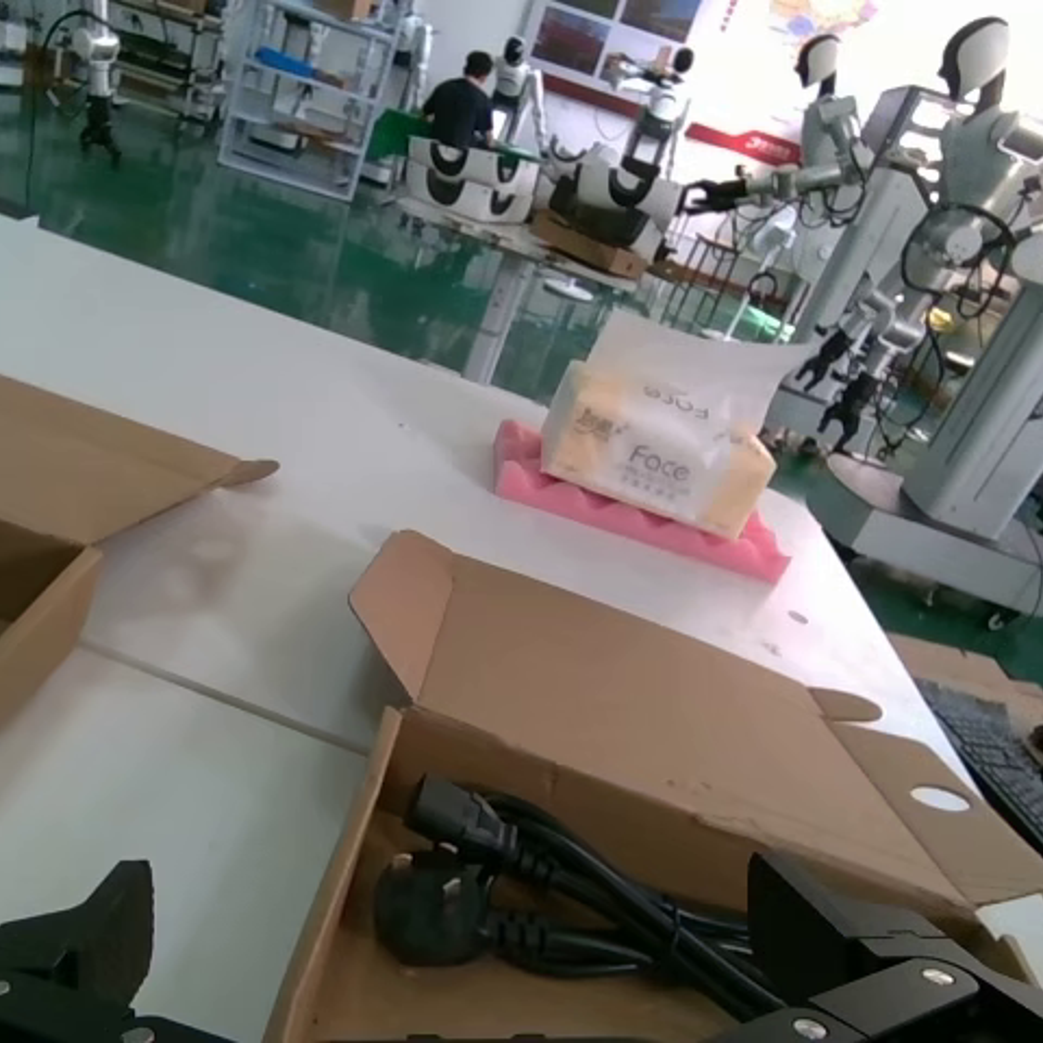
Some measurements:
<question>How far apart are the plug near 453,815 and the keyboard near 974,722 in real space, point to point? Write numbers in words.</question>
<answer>Fifty-four inches</answer>
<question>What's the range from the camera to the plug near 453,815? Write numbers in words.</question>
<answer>Eleven inches</answer>
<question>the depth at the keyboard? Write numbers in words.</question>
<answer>Fifty-three inches</answer>
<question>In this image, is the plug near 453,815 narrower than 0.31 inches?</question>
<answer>No</answer>
